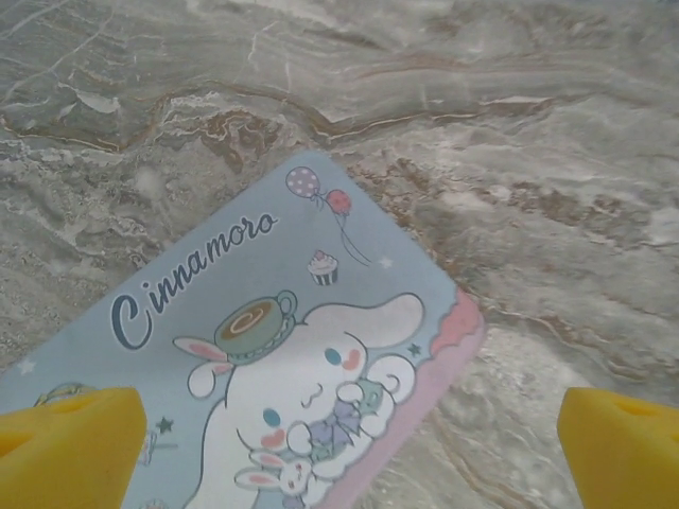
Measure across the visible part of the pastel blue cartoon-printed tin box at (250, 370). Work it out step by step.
Real size ≈ 12.8 cm
Edge pixels: (146, 266), (365, 485)
Apparent size = sqrt((365 - 146)^2 + (485 - 266)^2) = 310 px
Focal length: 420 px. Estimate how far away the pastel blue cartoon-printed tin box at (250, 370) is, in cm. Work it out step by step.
Distance = focal length * real size / apparent size = 420 * 12.8 / 310 = 17.3 cm
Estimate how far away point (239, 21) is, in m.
0.323
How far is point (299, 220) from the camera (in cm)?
19.5
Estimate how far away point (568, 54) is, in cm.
37.4
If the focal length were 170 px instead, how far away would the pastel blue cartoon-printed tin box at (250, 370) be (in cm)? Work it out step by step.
Distance = focal length * real size / apparent size = 170 * 12.8 / 310 = 7.0 cm
